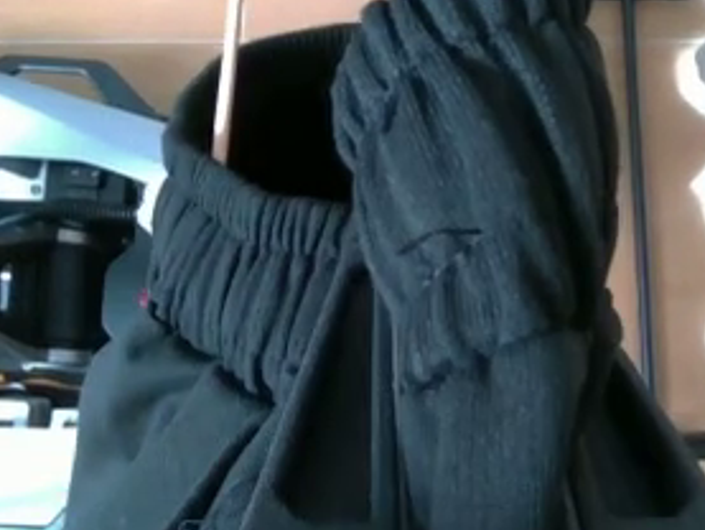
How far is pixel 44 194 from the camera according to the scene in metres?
1.072

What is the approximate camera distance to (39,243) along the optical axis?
3.563 feet

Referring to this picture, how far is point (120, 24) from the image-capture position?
1240mm

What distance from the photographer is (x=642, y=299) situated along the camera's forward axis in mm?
1310

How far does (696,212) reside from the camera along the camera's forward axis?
1.337 meters

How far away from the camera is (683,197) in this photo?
1339mm

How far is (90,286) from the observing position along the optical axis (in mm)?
1104

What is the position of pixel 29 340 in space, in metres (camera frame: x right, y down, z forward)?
(-0.420, 0.100, 1.091)

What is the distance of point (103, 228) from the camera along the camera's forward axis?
3.626 feet

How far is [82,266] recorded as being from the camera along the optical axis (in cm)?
110.2
